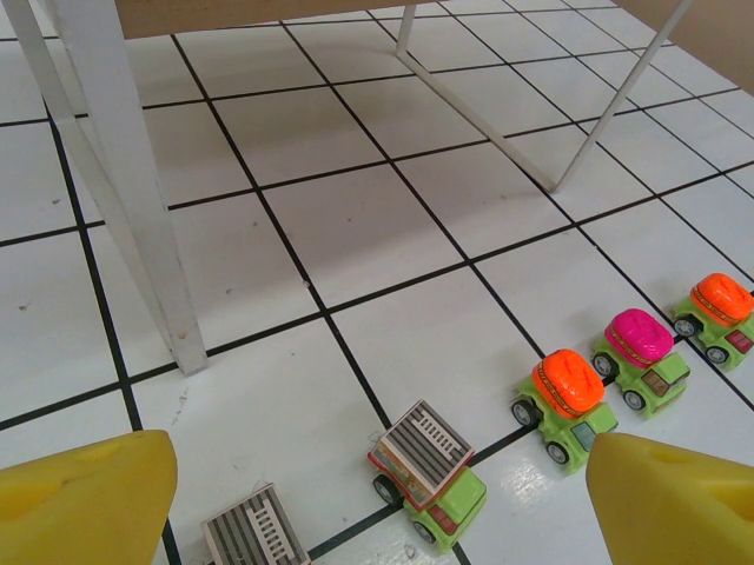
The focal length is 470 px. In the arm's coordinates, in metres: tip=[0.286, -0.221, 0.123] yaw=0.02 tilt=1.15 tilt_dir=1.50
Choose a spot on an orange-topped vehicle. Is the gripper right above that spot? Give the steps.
Orange-topped vehicle: at (559, 400)
Where the gripper would land: (319, 554)
Error right in the picture ≈ 0.101 m
Error up in the picture ≈ 0.060 m
Picture right, in the arm's axes = (cos(yaw), sin(yaw)) = (cos(0.02), sin(0.02)) = (1.000, 0.020)
Picture up, in the arm's axes = (-sin(yaw), cos(yaw)) = (-0.020, 1.000)
Move = error right × picture right + error up × picture up = 0.101 × (1.000, 0.020) + 0.060 × (-0.020, 1.000) = (0.100, 0.062) m
Goal = tip + move = (0.286, -0.221) + (0.100, 0.062) = (0.386, -0.159) m
Length of the move = √(0.100² + 0.062²) = 0.118 m
Lined up (within 0.02 m)? 0.118 ≥ 0.02, so no
